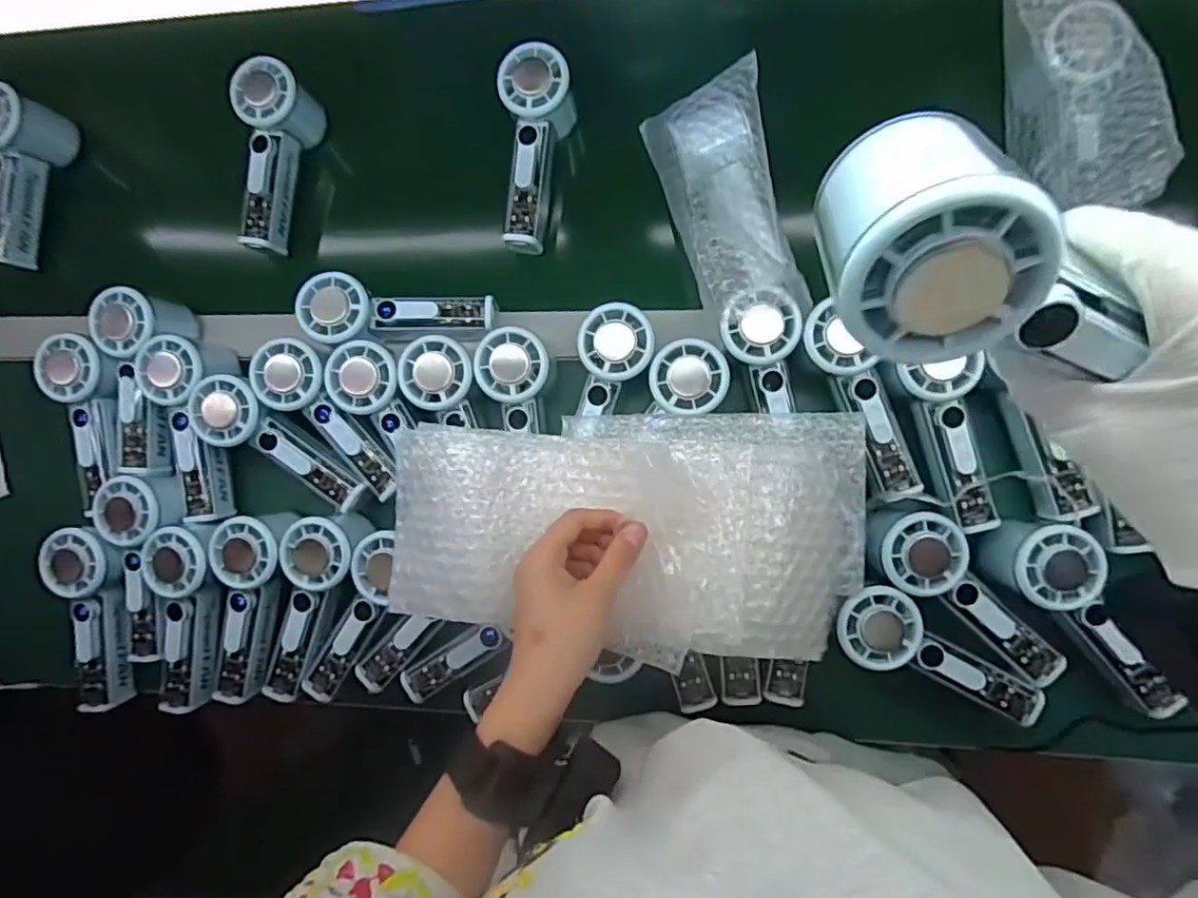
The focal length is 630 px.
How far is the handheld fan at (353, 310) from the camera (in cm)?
50.5
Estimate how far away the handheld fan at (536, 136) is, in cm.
52.1
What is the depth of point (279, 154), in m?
0.526
